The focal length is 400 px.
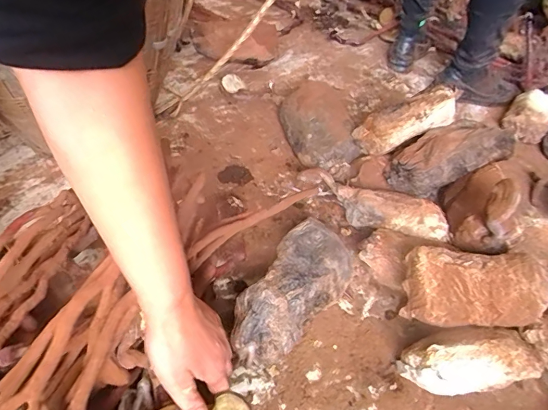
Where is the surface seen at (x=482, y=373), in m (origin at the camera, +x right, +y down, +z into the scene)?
(0.229, 0.186, 0.436)

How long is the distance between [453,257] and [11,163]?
69.2cm

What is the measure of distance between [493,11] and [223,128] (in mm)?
593

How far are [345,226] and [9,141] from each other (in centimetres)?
59.7

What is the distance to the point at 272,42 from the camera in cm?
100.4

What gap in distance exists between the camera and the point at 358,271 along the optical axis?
60.3 cm

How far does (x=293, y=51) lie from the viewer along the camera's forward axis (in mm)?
1060

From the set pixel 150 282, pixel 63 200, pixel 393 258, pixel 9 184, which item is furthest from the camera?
pixel 9 184

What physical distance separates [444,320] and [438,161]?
0.838ft

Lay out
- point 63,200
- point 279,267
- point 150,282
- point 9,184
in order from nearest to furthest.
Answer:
point 150,282
point 63,200
point 279,267
point 9,184

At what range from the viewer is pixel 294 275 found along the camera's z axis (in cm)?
48.0

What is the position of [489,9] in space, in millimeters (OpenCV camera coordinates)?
(437, -398, 803)

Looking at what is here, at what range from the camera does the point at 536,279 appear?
466 mm

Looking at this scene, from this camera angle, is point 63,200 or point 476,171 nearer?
point 63,200

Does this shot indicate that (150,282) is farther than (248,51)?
No

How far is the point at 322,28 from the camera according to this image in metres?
1.245

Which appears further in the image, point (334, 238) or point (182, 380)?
point (334, 238)

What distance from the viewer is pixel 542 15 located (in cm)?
142.0

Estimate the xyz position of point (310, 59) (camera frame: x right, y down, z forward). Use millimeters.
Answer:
(98, -390, 1058)

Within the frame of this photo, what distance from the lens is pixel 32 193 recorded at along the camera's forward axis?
0.618m

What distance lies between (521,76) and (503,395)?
86.0cm

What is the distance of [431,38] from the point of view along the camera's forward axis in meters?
1.123

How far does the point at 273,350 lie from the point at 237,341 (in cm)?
4.8
